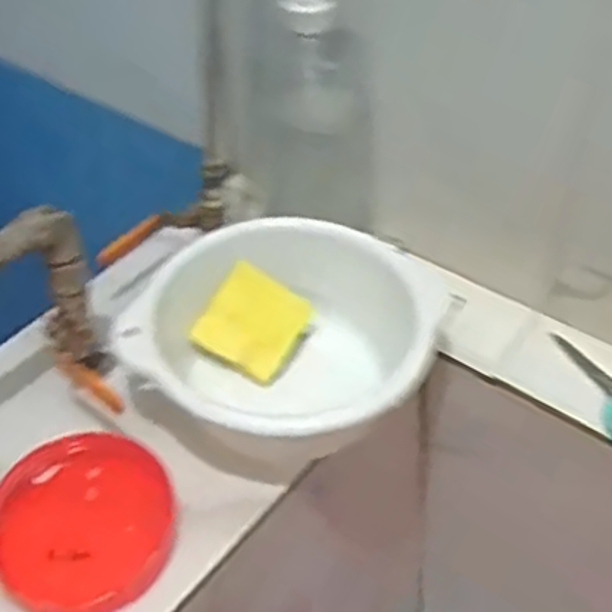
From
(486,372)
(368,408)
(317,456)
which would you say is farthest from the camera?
(486,372)

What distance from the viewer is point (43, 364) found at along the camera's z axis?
68.2 cm

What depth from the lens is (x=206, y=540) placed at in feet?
1.926

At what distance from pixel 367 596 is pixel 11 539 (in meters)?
0.396

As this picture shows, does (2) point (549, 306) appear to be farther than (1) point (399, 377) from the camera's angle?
Yes

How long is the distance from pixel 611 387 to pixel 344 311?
8.00 inches

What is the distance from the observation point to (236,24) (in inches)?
28.90

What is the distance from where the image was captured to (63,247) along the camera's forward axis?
591 millimetres

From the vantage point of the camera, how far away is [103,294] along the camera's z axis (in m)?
0.753

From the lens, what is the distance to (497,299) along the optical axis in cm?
74.4

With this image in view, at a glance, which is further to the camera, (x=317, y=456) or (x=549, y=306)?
(x=549, y=306)

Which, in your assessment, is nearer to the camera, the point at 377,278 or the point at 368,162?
the point at 377,278

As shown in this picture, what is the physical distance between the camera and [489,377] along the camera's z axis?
703mm

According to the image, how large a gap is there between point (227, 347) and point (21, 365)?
164 mm

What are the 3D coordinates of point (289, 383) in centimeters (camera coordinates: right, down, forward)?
(-1.3, 5.8, 68.3)

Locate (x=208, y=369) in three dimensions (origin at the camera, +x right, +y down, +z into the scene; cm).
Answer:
(-7.5, 4.9, 68.0)

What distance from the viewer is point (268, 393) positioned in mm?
677

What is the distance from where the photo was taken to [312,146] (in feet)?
2.363

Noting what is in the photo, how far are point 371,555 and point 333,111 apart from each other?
1.310ft

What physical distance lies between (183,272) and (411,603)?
440mm

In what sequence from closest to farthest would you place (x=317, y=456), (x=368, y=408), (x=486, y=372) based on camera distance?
(x=368, y=408)
(x=317, y=456)
(x=486, y=372)

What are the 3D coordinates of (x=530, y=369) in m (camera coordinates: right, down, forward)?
(0.171, 0.048, 0.701)

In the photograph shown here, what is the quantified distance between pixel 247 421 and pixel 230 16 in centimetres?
36.0
